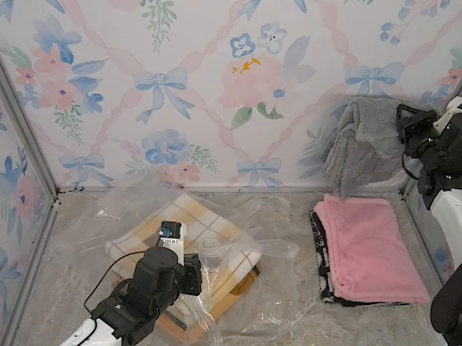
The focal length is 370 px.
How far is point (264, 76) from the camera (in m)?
0.980
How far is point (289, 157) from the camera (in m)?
1.186
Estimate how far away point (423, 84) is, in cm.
98.9
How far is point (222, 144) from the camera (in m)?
1.143
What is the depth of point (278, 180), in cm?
125.8
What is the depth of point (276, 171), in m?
1.232
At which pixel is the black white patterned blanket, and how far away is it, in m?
(318, 231), 1.085 m
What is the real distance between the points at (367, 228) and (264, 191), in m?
0.351
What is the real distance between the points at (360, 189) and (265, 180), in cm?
30.2
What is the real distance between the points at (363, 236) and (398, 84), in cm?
41.5
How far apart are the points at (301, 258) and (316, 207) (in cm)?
16.9
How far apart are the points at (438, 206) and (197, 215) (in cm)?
56.5
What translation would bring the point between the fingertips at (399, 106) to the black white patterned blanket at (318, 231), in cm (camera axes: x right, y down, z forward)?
-11.4, 28.9, 23.9
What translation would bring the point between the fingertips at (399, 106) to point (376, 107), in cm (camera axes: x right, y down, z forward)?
-5.8, 0.6, -1.1
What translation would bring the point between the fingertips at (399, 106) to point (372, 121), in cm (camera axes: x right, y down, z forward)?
-6.8, 3.6, -0.9
